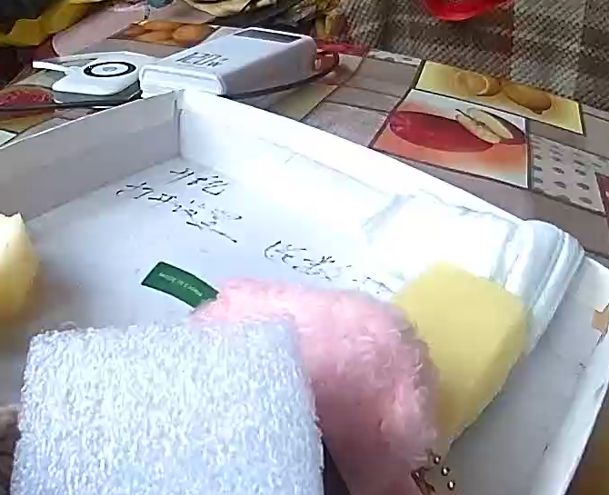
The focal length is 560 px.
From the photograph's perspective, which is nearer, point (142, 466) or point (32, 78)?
point (142, 466)

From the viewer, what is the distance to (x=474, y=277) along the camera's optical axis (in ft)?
0.64

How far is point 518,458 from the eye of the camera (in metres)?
0.15

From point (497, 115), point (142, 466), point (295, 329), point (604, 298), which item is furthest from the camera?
point (497, 115)

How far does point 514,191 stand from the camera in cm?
32.9

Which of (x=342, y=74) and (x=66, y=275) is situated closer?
(x=66, y=275)

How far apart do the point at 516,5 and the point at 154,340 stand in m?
0.63

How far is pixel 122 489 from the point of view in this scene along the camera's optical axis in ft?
0.25

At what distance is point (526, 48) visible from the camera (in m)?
0.60

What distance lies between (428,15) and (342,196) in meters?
0.48

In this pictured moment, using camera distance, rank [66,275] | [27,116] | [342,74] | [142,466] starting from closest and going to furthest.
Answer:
[142,466] < [66,275] < [27,116] < [342,74]

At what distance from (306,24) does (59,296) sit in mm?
643

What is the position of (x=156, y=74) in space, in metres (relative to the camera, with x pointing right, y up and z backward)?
(-0.094, 0.118, -0.356)

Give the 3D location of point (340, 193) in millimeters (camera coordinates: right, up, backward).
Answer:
(16, 24, -244)

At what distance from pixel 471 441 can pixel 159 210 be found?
17.8cm

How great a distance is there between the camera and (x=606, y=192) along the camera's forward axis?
34.8 centimetres

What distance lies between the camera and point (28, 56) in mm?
968

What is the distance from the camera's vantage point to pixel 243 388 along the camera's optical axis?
9.5cm

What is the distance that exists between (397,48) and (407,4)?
5.9 centimetres

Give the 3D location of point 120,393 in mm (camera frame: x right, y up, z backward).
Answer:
(-31, -25, -91)

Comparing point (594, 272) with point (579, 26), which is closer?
point (594, 272)

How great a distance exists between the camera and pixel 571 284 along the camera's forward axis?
192 mm

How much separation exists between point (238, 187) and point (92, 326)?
11.6 centimetres
